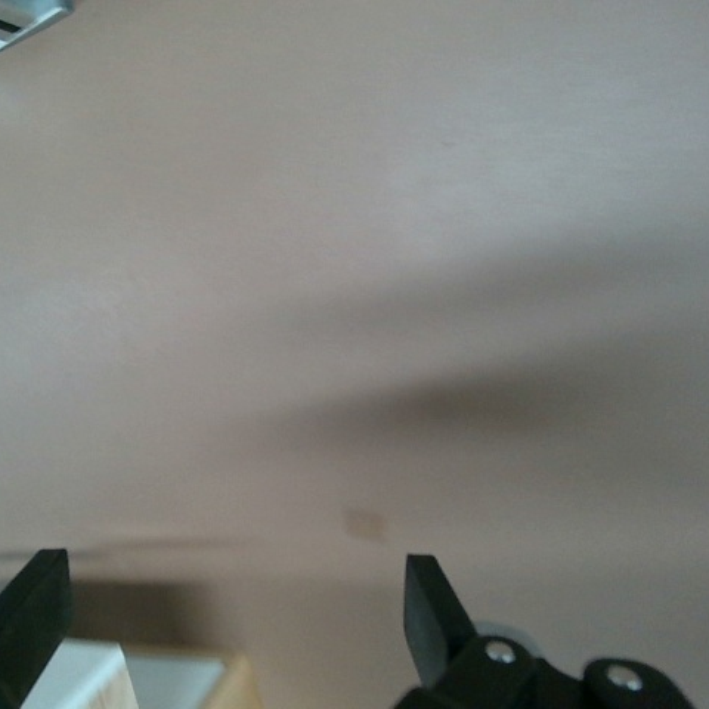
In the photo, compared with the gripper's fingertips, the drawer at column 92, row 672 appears lower.
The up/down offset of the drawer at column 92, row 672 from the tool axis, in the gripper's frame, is 16.6 cm down.
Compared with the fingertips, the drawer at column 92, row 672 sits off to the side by 10.8 cm to the left.
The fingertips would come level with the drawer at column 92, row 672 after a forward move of 18.4 cm.
